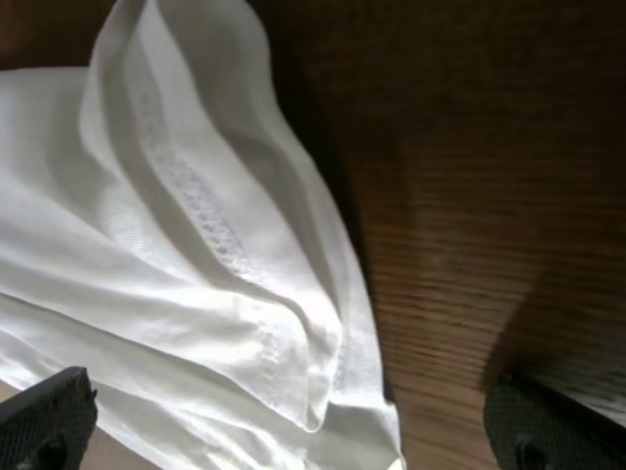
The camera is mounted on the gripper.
> How much distance separates the camera from the spot at pixel <466, 131>? Roughly is fine. Reply in plain English.
The distance from the camera to the spot at pixel <466, 131> comes out to 8 centimetres.
> Estimate the distance between the camera and the spot at pixel <98, 294>. Roughly is fine. Reply in plain English.
In camera coordinates, the spot at pixel <98, 294> has a depth of 17 centimetres.
> What distance is the spot at pixel <360, 336> from the camera at? Roughly is fine. Reply in plain English.
Relative to the camera, the spot at pixel <360, 336> sits at a depth of 11 centimetres.
> Tell me whether the spot at pixel <104, 261> is closer to the camera than the spot at pixel <611, 409>.
No.
> Looking at this photo, what's the depth of the spot at pixel <394, 282>? Roughly is fine. Reply in plain English.
Relative to the camera, the spot at pixel <394, 282> sits at a depth of 10 centimetres.
> What distance is the spot at pixel <428, 407> from the camera at? Roughly is fine. Reply in plain English.
Seen from the camera, the spot at pixel <428, 407> lies at a depth of 11 centimetres.
